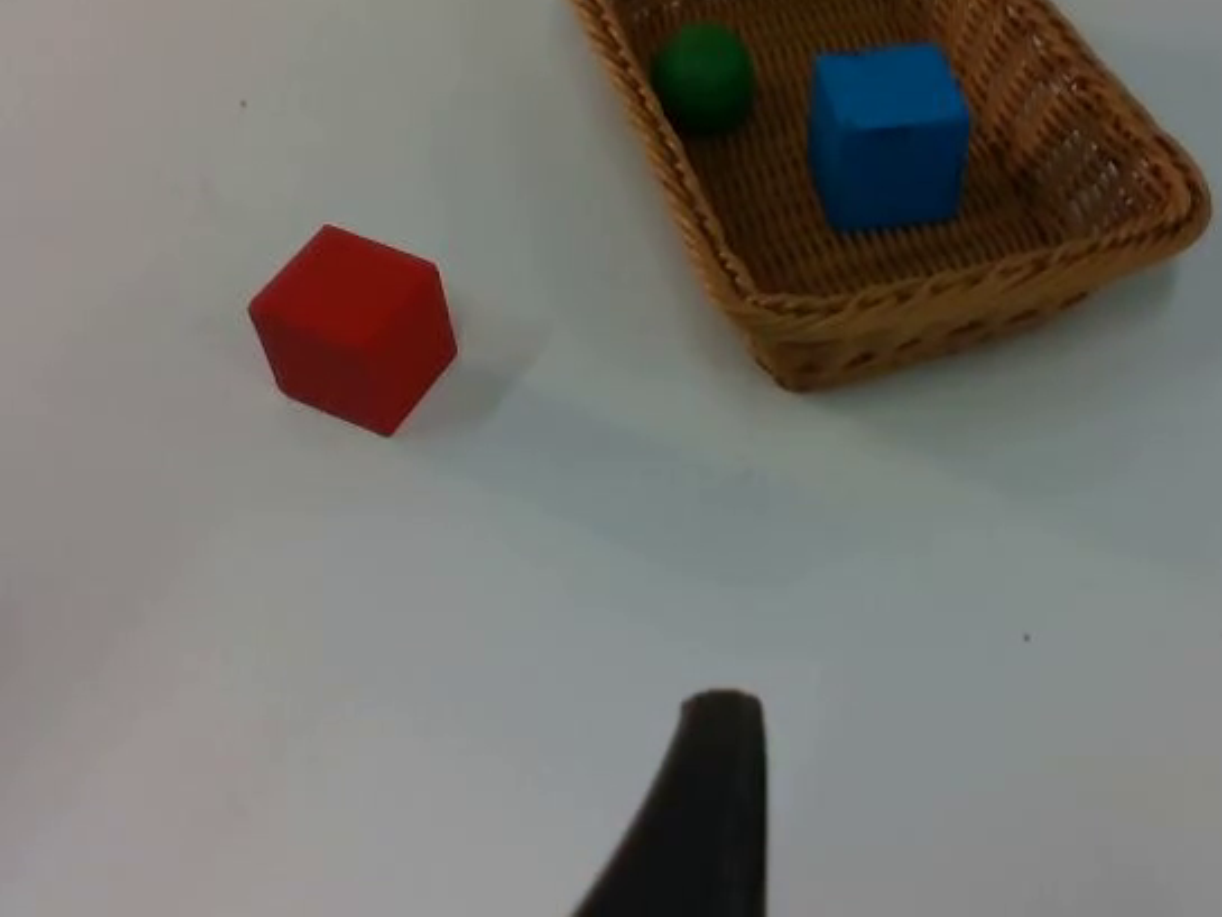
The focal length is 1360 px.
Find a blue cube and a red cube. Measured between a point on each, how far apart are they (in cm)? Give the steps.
Blue cube: at (886, 133), depth ~ 51.0 cm
Red cube: at (350, 323), depth ~ 47.1 cm
Gap in the image plane ~ 20.3 cm
Depth gap = 51.0 - 47.1 = 3.9 cm
Distance = sqrt(gap in the image plane**2 + depth gap**2) = sqrt(20.3**2 + 3.9**2) = 20.7 cm
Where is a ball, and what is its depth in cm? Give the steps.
Location: (705, 75)
Edges: (681, 30), (731, 130)
Apparent size = sqrt((731 - 681)**2 + (130 - 30)**2) = 112 px
Actual size ~ 4.6 cm
Depth = focal length * actual size / apparent size = 1360 * 4.6 / 112 = 55.9 cm
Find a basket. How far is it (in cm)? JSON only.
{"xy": [898, 323], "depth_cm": 45.6}
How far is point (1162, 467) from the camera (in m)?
0.492
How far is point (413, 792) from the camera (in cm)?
41.4
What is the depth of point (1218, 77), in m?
0.636
